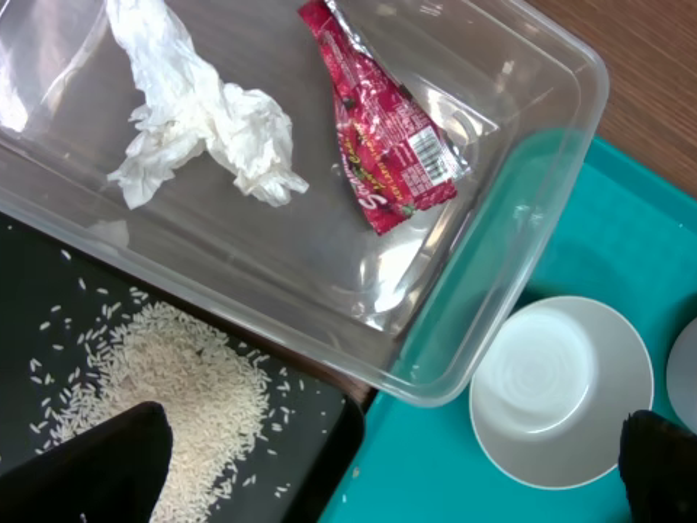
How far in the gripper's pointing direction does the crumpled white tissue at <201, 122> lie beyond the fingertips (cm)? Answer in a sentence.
Along the gripper's pointing direction, the crumpled white tissue at <201, 122> lies ahead of the fingertips by 17.7 cm.
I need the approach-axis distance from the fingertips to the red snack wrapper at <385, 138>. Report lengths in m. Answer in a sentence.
The forward offset of the red snack wrapper at <385, 138> from the gripper's fingertips along the gripper's pointing direction is 0.213 m.
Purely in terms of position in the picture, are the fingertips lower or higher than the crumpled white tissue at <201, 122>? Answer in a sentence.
In the picture, the fingertips appear lower than the crumpled white tissue at <201, 122>.
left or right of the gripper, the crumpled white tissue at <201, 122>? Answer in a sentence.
To bring the tool in line with the crumpled white tissue at <201, 122>, nudge it left.
